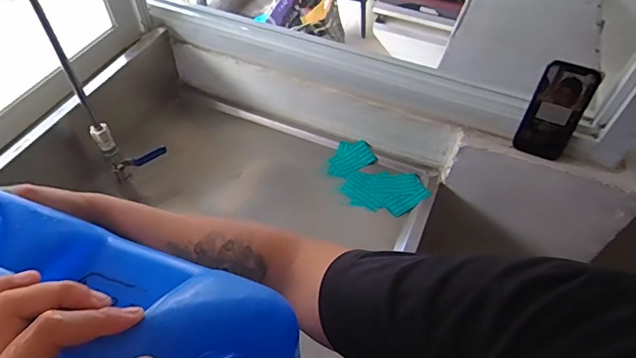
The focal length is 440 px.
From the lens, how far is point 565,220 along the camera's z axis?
740 mm

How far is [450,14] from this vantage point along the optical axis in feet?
4.46

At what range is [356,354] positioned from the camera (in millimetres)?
347

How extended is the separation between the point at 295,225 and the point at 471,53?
0.59m

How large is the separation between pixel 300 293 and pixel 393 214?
1.375ft

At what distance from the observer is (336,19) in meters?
1.98

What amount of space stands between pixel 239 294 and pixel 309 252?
125 millimetres

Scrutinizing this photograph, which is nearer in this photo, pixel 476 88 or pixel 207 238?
pixel 207 238

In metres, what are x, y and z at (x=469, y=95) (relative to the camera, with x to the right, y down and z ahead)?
(0.244, -0.134, 0.709)

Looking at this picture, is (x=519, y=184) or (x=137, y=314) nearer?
(x=137, y=314)

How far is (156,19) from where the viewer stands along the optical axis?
0.86 m

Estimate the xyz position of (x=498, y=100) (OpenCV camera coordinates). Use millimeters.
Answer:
(288, -126, 701)

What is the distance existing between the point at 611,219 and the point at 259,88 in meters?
0.66

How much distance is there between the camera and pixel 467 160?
0.73 meters

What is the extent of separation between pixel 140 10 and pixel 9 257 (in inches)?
26.72

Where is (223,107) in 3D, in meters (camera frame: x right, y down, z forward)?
(-0.195, -0.148, 0.904)

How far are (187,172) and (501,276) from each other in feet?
2.31

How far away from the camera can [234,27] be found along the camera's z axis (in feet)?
2.66

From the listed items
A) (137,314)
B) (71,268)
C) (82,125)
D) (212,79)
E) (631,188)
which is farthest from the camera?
(212,79)

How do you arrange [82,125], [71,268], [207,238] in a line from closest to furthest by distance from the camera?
1. [71,268]
2. [207,238]
3. [82,125]

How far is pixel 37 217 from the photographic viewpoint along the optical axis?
31.2cm

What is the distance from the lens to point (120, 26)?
819 mm

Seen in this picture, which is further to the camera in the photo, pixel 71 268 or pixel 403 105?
pixel 403 105
